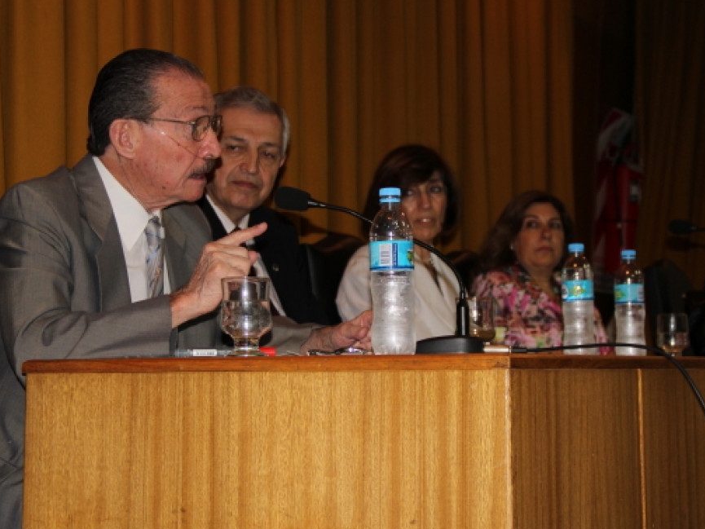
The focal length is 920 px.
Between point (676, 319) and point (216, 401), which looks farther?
point (676, 319)

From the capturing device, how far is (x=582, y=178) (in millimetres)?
5357

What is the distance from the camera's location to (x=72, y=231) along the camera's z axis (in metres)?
1.73

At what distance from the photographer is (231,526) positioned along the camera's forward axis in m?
1.25

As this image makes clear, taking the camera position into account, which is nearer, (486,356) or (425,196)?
(486,356)

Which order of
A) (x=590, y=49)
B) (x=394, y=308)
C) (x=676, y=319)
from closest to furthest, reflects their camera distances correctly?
(x=394, y=308)
(x=676, y=319)
(x=590, y=49)

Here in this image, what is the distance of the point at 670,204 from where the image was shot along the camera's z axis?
5.78m

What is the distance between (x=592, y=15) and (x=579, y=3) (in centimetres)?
14

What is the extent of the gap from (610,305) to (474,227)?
2.45 feet

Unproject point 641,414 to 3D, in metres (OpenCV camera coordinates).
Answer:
(0.48, 0.25, 1.51)

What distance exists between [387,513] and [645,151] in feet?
16.4

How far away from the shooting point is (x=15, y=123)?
8.83 ft

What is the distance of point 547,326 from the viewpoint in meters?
3.29

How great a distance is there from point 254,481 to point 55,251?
26.4 inches

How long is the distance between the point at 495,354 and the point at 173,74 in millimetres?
1153

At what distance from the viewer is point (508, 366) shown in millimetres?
1135

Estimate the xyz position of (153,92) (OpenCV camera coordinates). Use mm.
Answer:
(-428, -370, 1972)

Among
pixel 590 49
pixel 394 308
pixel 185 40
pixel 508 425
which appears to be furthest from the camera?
pixel 590 49

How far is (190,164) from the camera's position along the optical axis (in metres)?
2.01

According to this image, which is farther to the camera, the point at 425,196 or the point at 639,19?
the point at 639,19

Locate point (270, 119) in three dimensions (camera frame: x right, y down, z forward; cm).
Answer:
(-27, -48, 303)

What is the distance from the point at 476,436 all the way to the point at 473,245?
11.0 feet

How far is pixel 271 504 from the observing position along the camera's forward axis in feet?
4.06
